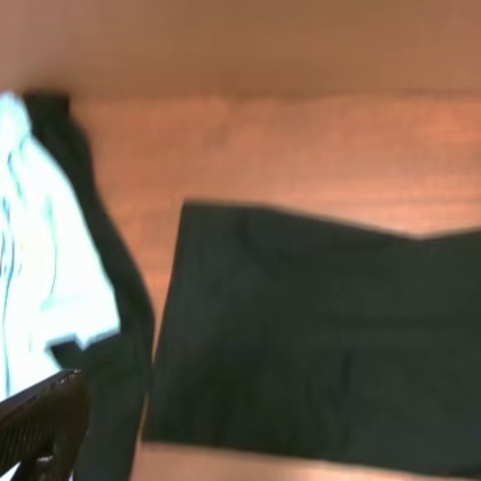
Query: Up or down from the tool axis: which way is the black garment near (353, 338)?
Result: down
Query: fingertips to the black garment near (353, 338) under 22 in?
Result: yes
